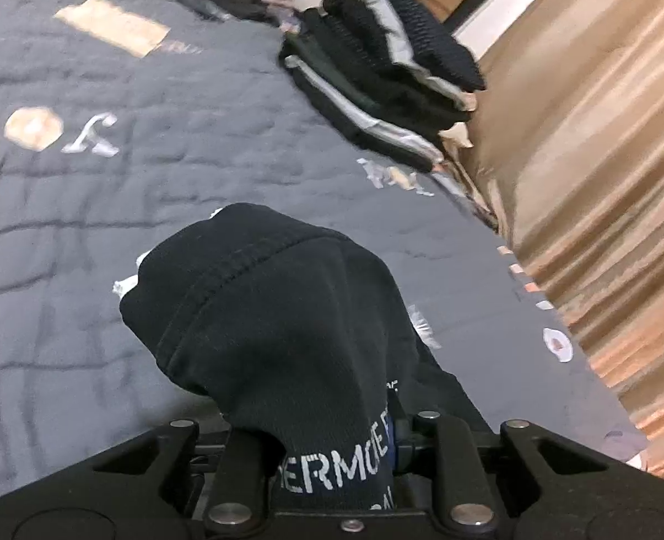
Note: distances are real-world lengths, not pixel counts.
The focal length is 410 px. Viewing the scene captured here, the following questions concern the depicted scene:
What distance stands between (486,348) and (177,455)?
44.1 centimetres

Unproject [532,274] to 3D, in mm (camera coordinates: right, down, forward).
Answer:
(688, 8, 1301)

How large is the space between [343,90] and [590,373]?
2.220 ft

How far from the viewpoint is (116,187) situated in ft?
0.991

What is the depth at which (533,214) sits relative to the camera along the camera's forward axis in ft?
4.389

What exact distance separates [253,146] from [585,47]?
1380mm

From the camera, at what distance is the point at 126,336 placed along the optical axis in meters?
0.223

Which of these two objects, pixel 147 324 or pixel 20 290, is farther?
pixel 20 290

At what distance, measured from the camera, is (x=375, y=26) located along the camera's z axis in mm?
654

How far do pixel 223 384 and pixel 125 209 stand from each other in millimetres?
255

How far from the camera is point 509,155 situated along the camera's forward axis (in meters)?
1.399

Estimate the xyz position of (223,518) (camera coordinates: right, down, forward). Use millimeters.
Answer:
(-19, 41, 58)

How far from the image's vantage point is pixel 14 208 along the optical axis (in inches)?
8.87

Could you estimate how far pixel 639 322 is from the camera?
1.006 meters

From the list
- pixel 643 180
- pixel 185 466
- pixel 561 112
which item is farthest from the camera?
pixel 561 112

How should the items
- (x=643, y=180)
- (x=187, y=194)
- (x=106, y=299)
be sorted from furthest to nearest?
(x=643, y=180) > (x=187, y=194) > (x=106, y=299)

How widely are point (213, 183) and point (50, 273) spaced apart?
192mm

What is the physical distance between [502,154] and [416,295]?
3.987 feet

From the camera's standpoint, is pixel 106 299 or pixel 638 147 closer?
pixel 106 299

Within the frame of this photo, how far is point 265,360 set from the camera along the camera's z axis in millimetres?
91

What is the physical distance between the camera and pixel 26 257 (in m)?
0.213

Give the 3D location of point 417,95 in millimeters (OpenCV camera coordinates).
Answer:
(150, -316, 683)

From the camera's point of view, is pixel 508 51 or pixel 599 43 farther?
pixel 508 51
